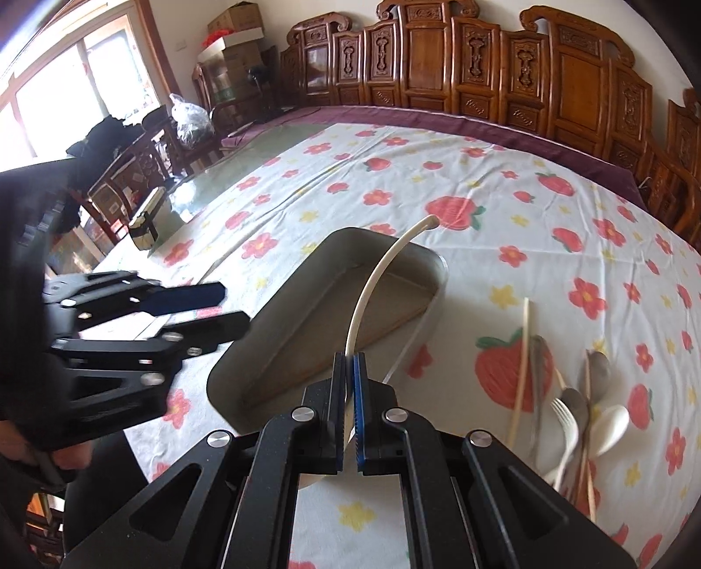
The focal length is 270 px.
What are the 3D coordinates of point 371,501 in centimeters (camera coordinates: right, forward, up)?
(1.7, 15.9, -15.5)

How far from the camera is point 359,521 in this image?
149 millimetres

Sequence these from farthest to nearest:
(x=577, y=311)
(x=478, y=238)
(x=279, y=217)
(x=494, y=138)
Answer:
(x=494, y=138) → (x=279, y=217) → (x=478, y=238) → (x=577, y=311)

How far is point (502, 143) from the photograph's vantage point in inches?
27.54

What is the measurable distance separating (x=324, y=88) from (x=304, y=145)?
1.093 metres

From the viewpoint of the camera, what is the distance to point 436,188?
0.377 meters

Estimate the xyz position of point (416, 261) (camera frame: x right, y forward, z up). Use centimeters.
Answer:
(6.3, 24.5, 3.2)

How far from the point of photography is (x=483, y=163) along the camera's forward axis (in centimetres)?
41.3

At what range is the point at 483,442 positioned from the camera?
6.2 cm

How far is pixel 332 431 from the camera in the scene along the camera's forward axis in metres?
0.077

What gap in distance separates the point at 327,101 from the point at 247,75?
0.603m

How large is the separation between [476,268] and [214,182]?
63.2 cm

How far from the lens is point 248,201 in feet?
1.506

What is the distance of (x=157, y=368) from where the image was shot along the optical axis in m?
0.089

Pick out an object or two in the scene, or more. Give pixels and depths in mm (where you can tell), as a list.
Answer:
- white serving spoon (361,308)
- small box (147,223): 433 mm

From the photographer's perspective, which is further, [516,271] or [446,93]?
[446,93]

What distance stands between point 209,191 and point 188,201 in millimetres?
63
